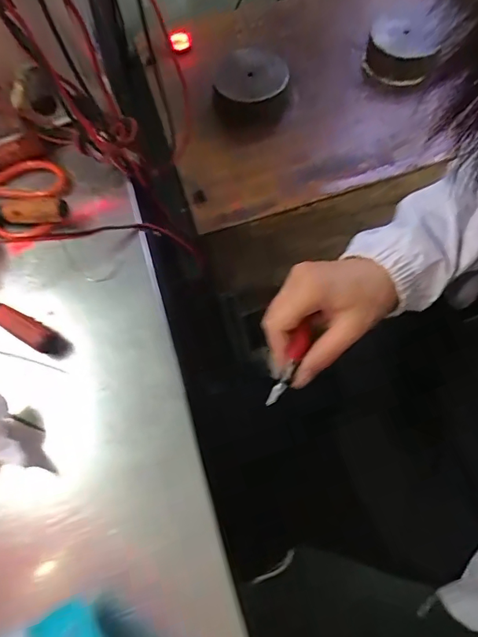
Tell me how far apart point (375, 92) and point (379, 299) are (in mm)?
367

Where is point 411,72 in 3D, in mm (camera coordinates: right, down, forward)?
(219, -310, 563)

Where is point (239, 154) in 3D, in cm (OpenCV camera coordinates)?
(0.2, -19.6, 54.1)

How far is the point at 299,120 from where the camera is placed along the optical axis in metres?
0.569

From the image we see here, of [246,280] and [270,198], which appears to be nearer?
[270,198]

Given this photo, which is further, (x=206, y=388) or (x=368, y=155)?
(x=206, y=388)

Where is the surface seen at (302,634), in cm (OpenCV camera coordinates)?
(13.2, 65.0, 91.0)

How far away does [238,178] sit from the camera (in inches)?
20.79

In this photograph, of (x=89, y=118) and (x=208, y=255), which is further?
(x=208, y=255)

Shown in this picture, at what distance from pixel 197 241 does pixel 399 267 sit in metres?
0.245

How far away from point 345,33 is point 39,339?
60.4 centimetres

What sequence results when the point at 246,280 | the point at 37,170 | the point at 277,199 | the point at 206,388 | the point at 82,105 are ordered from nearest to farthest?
the point at 82,105 < the point at 37,170 < the point at 277,199 < the point at 246,280 < the point at 206,388

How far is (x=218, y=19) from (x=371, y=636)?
112.4 cm

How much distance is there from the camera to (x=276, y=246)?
575mm

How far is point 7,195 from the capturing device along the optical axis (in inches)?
15.86

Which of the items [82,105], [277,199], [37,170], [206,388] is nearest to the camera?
[82,105]

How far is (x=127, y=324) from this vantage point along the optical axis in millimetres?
353

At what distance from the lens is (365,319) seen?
34.4 cm

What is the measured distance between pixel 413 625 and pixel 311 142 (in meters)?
0.930

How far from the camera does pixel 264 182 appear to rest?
0.526 metres

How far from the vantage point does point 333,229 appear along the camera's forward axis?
0.579 m

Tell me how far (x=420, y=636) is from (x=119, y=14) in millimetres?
1160

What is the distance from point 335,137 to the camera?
55.0cm
